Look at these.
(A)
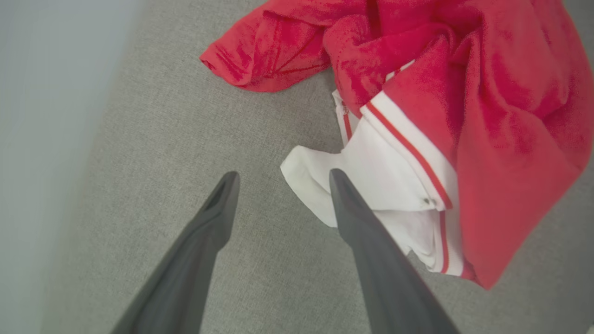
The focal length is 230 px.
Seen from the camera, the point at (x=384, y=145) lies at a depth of 13.0 centimetres.
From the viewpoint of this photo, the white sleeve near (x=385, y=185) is 13.3 centimetres away.
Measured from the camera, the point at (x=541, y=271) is 15.7 centimetres away.
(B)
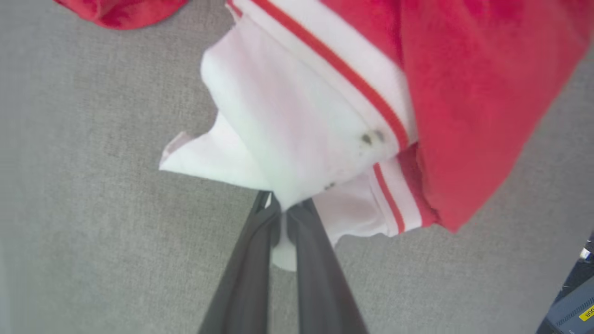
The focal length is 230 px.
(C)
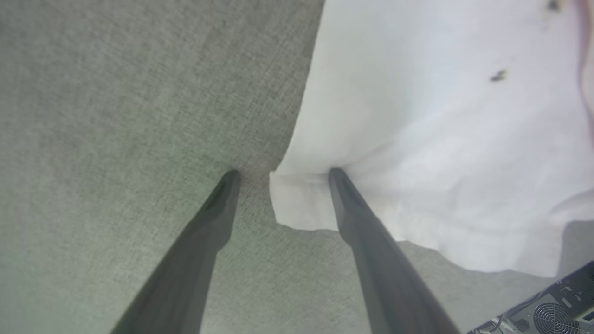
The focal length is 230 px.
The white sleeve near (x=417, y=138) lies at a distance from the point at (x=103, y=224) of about 15.1 centimetres.
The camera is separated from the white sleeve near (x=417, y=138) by 9.5 centimetres.
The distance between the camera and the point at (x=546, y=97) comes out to 8.1 centimetres.
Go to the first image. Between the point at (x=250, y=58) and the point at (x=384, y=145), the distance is 11.5 centimetres.
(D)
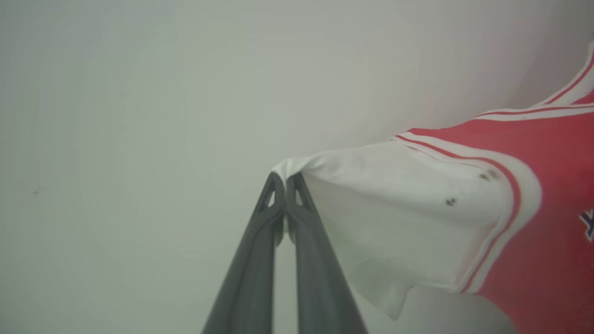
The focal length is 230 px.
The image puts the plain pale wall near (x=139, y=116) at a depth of 28.7 centimetres.
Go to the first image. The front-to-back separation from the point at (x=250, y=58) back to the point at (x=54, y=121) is 15.0 centimetres.
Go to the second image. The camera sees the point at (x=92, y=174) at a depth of 15.7 centimetres.
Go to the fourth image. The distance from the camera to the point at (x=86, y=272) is 32.3 centimetres.
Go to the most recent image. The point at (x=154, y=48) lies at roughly 27.0 centimetres from the camera.
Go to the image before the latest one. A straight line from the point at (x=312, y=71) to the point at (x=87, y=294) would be 19.7 centimetres long.
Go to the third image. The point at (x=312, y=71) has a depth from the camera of 8.1 centimetres.
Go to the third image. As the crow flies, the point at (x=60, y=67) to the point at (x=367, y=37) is 10.7 centimetres.
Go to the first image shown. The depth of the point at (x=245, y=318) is 18.6 centimetres.
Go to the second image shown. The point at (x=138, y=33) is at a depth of 13.7 centimetres.
